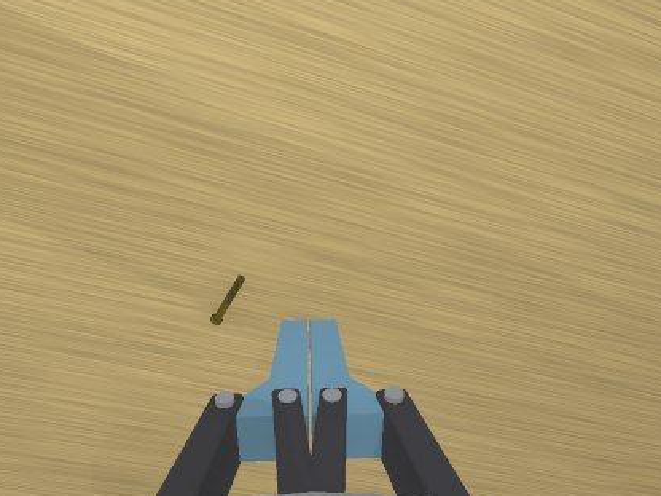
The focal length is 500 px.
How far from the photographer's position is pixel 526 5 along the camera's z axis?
0.508 ft

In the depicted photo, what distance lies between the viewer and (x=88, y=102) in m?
0.15

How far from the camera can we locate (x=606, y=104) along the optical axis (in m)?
0.17

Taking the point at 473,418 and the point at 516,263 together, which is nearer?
the point at 516,263

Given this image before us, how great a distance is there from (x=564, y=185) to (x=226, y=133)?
0.12 m

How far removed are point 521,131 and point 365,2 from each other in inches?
2.68

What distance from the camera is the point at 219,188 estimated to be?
0.554 ft

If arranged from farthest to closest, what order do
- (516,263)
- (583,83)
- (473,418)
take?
(473,418) → (516,263) → (583,83)

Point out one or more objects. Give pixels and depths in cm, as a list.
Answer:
- bolt [226,302]: 18.2 cm

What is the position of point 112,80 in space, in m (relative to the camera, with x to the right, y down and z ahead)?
(-0.067, -0.052, 0.152)

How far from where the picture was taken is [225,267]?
0.18m

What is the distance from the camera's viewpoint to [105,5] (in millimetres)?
144

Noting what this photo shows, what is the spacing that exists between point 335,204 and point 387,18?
0.204 ft

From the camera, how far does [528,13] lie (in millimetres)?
156

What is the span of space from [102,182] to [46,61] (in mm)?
39

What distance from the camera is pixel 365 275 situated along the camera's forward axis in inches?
7.38

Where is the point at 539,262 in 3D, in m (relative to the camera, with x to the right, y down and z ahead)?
(0.080, 0.005, 0.192)
